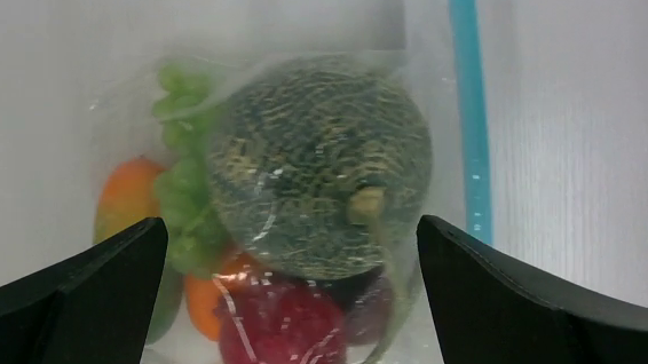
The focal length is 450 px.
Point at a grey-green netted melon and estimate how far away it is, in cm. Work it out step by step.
Location: (321, 144)
Edge pixels: (217, 128), (422, 203)
Apparent span = √((422 − 217)² + (203 − 128)²) = 218 px
Actual span ≈ 10.6 cm
Distance from the camera = focal length × actual span / apparent span = 450 × 10.6 / 218 = 21.9 cm
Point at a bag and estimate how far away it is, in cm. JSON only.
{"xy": [290, 169], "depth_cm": 20.4}
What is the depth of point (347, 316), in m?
0.239
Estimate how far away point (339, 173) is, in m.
0.201
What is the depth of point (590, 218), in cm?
28.1
